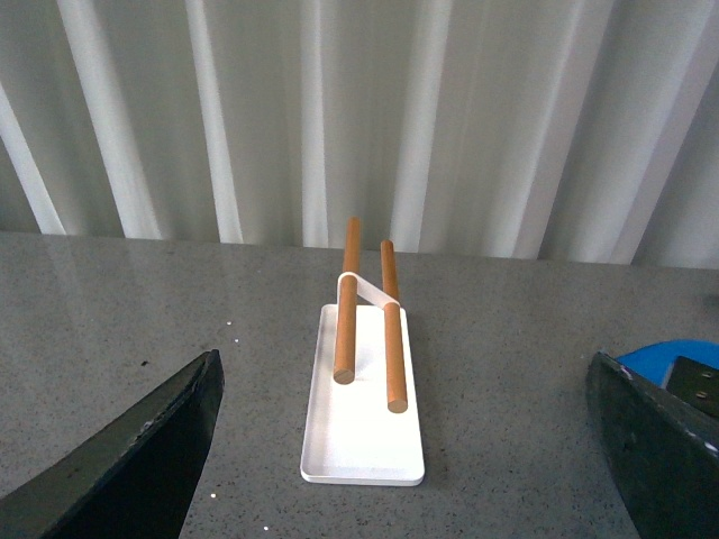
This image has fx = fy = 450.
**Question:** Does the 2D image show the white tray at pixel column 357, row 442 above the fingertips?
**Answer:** No.

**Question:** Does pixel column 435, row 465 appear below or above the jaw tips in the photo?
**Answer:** Below.

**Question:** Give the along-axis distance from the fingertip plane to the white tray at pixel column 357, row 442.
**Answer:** 0.201 m.

